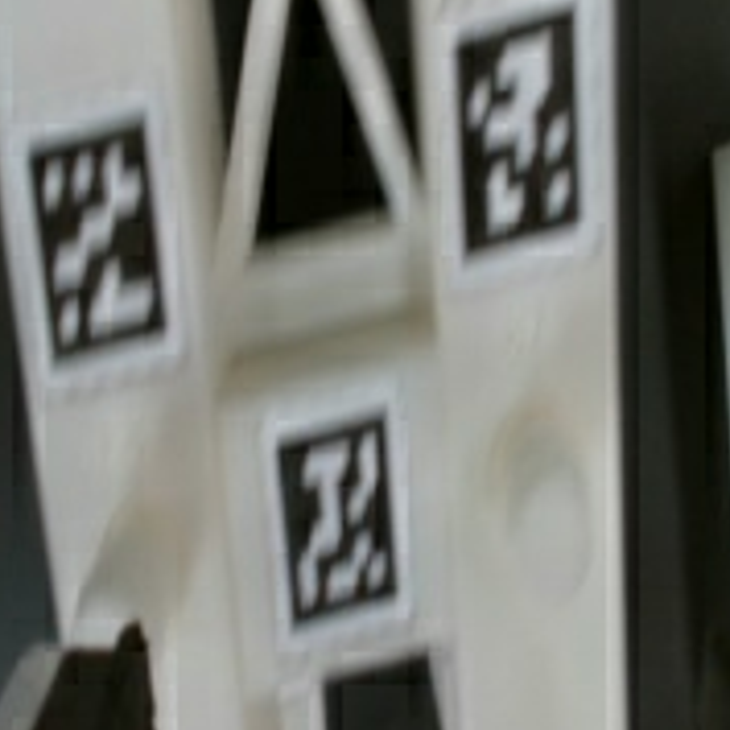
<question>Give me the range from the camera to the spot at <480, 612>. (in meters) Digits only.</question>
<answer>0.119</answer>
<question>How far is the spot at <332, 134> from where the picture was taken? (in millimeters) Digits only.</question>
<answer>205</answer>
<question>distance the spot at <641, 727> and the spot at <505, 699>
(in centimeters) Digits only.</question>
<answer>14.3</answer>
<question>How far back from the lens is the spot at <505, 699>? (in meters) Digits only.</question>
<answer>0.121</answer>
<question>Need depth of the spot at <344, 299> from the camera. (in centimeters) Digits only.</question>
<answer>11.9</answer>
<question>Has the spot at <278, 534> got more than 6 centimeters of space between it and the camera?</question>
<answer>Yep</answer>
